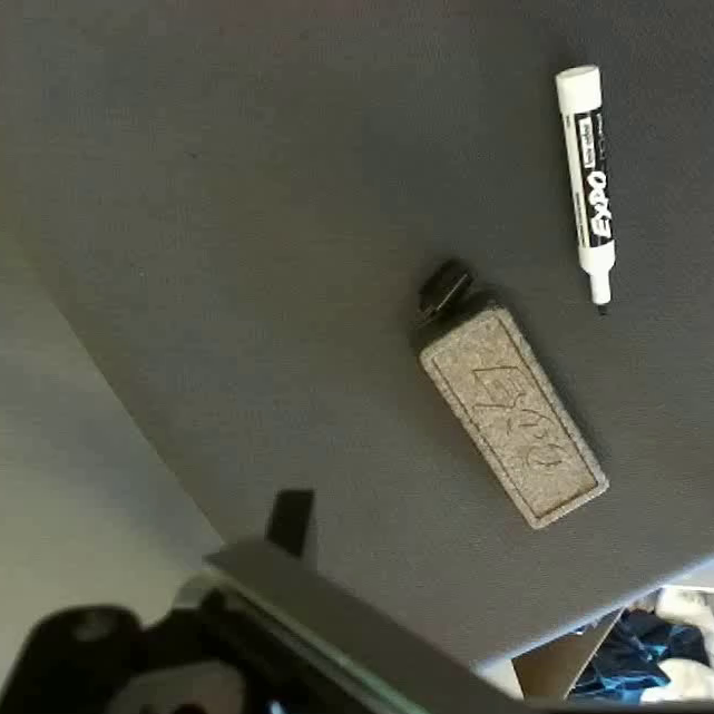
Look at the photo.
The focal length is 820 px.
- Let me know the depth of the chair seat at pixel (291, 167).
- 37.6 cm
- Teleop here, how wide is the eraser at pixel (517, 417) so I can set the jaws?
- 4.9 cm
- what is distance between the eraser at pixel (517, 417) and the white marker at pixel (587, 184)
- 11.6 cm
